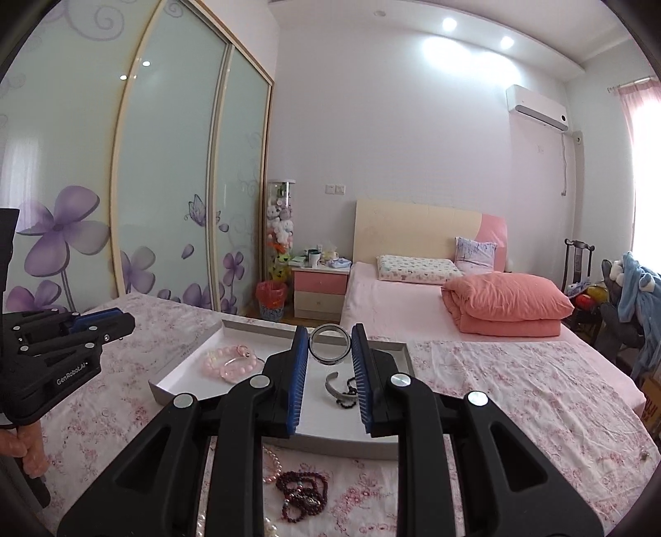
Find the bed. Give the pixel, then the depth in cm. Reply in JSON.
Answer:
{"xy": [413, 301], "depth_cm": 148.5}

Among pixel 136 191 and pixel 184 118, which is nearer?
pixel 136 191

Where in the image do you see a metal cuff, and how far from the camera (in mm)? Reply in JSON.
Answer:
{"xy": [337, 386], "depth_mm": 329}

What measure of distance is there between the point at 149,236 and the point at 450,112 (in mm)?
2605

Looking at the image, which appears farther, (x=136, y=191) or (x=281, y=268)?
(x=281, y=268)

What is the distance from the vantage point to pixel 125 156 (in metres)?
0.770

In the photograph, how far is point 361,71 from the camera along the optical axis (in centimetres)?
194.3

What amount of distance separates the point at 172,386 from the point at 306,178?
7.286 ft

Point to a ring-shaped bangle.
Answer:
(329, 345)

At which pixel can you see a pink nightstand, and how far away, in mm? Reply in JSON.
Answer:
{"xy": [320, 289], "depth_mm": 2099}

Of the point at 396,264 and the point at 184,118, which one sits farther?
the point at 396,264

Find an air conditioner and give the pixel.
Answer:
(537,108)

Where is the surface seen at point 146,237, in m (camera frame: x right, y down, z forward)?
(-0.904, -0.149, 1.010)

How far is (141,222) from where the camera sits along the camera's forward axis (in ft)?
3.164

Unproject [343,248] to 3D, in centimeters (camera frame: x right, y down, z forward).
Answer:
(12.4, -18.6, 235.4)

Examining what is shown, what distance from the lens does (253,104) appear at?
182.2 centimetres

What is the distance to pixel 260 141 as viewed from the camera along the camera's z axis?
2127 mm

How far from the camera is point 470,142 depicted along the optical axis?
195.2cm

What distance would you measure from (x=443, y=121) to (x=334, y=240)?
158.2 centimetres

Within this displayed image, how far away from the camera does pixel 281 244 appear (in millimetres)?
2229

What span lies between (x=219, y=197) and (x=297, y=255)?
3.193ft

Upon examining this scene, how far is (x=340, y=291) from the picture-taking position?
6.802 ft

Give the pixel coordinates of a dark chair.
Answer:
(578, 264)
